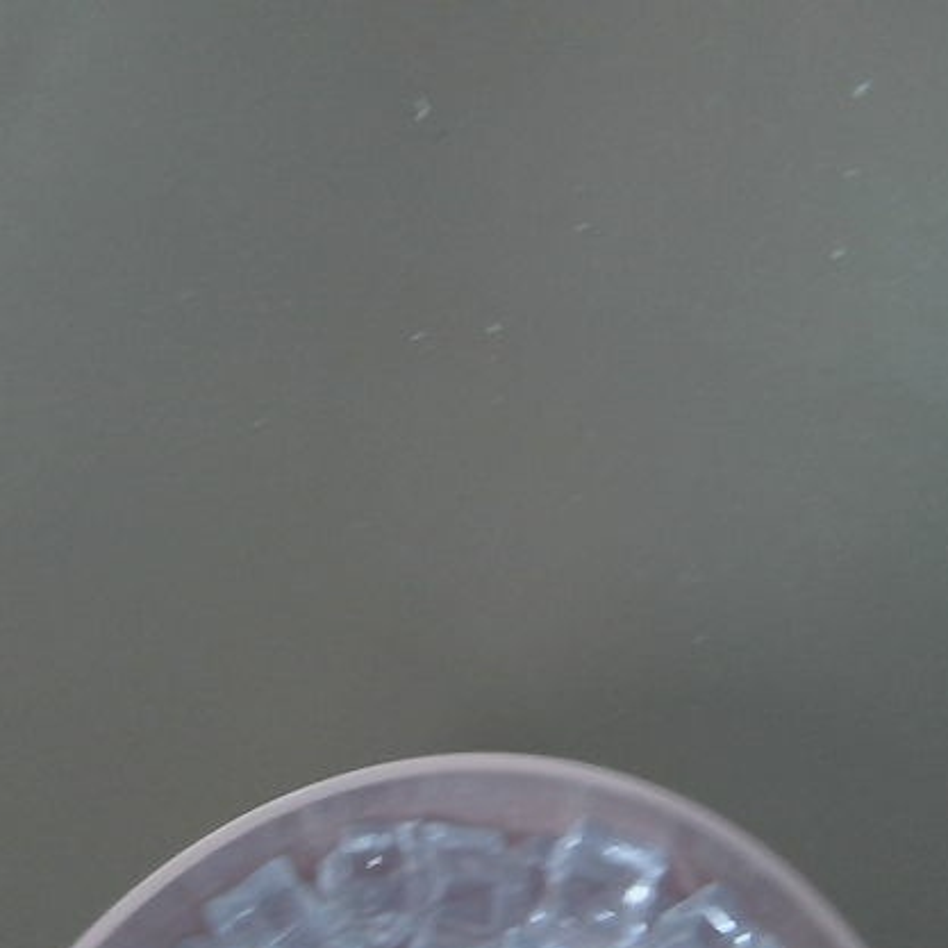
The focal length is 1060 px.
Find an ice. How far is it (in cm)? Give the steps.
Location: (601, 892)
Edge pixels: (549, 878), (650, 912)
Size in pixels = √((650 - 549)² + (912 - 878)²) = 107 px
Physical size ≈ 2.4 cm
Distance = focal length × physical size / size in pixels = 1060 × 2.4 / 107 = 23.8 cm
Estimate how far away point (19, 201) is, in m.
0.339
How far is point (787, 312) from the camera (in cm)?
36.4
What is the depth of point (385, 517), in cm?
32.6
